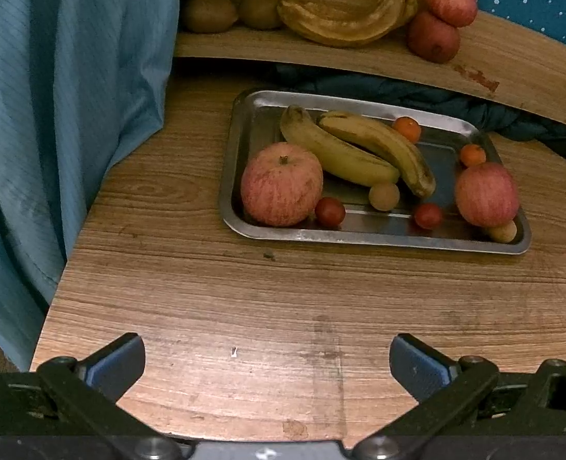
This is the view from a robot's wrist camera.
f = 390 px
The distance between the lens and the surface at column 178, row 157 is 350 mm.
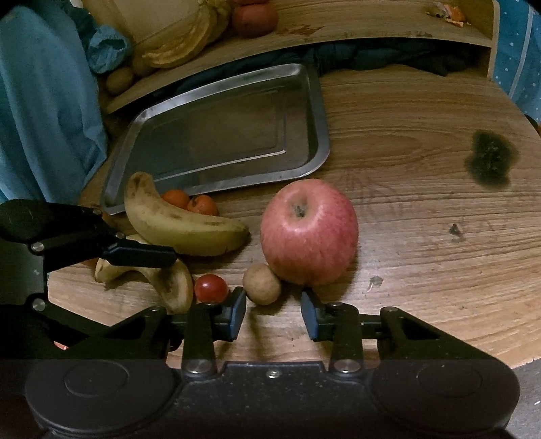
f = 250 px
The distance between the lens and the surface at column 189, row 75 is 305 mm.
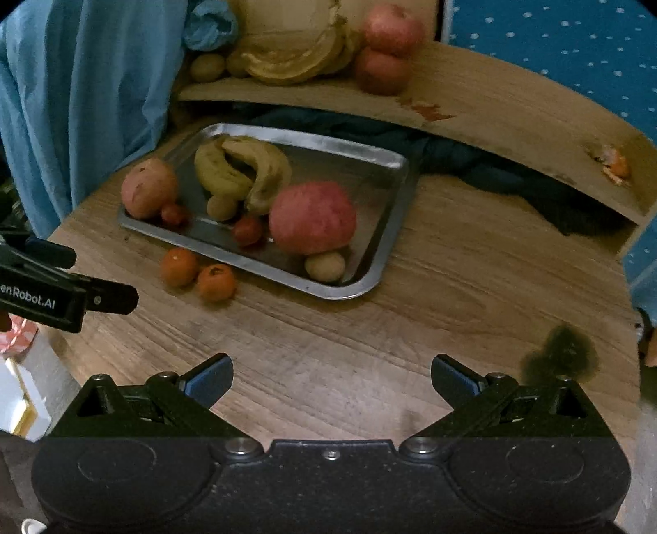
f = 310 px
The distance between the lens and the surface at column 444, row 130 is 266 mm.
